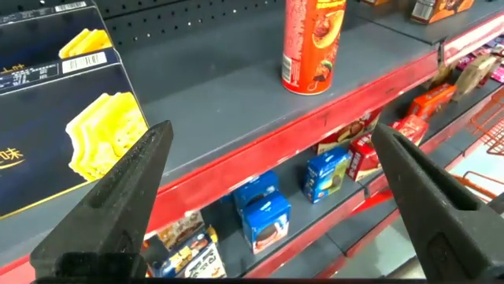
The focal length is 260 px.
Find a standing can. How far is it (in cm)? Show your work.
Location: (313, 43)
Edges: (283, 45), (337, 48)
Size in pixels = sqrt((337 - 283)^2 + (48 - 45)^2) = 54 px
Actual size: about 6.2 cm
Distance = focal length * actual size / size in pixels = 260 * 6.2 / 54 = 29.9 cm
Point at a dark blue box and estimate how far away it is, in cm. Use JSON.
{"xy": [54, 125], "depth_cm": 18.9}
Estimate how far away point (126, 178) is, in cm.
8.9
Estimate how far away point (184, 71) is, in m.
0.374
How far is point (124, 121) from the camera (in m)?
0.214
